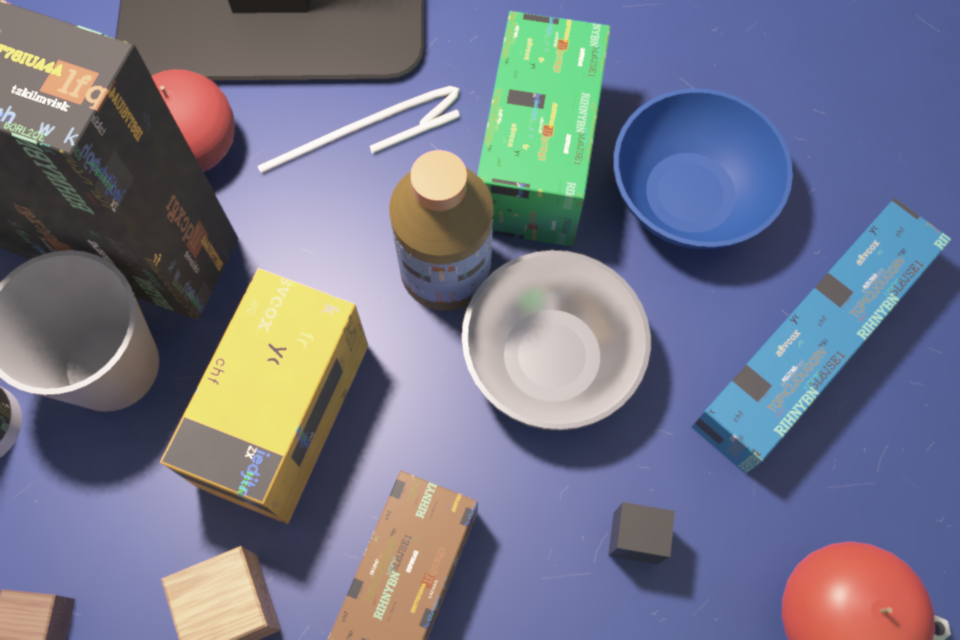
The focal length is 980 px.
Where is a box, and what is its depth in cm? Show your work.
Pixel: (820, 336)
Edges: (720, 451), (922, 218)
Apparent size = sqrt((922 - 720)**2 + (451 - 218)**2) = 308 px
True size ~ 19.6 cm
Distance from the camera = focal length * true size / apparent size = 980 * 19.6 / 308 = 62.4 cm
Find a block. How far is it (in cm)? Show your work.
Pixel: (641, 533)
Edges: (612, 528), (671, 538)
Apparent size = sqrt((671 - 612)**2 + (538 - 528)**2) = 60 px
True size ~ 3.3 cm
Distance from the camera = focal length * true size / apparent size = 980 * 3.3 / 60 = 53.9 cm
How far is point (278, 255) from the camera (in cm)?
65.2
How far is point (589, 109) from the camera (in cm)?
60.9
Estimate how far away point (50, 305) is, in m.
0.590
